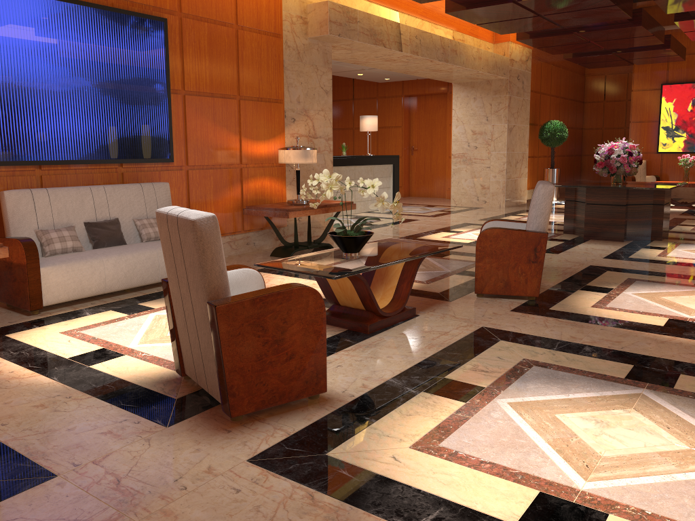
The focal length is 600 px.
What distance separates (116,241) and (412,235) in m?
4.57

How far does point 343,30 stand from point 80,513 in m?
7.09

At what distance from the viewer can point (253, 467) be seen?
2.36 meters

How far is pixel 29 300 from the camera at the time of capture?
179 inches

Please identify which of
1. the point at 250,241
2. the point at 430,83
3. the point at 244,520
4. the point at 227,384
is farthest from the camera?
the point at 430,83

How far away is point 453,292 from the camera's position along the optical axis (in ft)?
17.3

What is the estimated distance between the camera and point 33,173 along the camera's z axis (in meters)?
5.23

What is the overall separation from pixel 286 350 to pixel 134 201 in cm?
347

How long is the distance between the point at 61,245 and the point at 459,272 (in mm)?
3710

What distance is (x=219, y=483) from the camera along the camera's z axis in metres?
2.25

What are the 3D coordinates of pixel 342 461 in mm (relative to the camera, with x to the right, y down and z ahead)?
(-20, 900, 2403)

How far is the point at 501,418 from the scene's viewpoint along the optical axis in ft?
9.11

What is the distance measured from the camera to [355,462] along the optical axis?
240 cm

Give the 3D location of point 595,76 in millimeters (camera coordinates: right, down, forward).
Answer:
(7475, -4827, 18121)

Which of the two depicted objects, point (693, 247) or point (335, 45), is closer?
point (693, 247)

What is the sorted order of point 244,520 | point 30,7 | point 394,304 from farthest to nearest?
point 30,7, point 394,304, point 244,520

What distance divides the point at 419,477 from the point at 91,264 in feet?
11.9

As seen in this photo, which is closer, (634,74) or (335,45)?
(335,45)

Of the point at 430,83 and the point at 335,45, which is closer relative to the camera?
the point at 335,45

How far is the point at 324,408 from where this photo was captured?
9.54 ft

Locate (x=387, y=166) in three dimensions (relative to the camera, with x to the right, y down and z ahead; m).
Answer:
(0.84, -1.48, 12.75)

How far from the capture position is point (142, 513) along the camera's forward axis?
207 cm

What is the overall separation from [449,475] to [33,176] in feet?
14.8
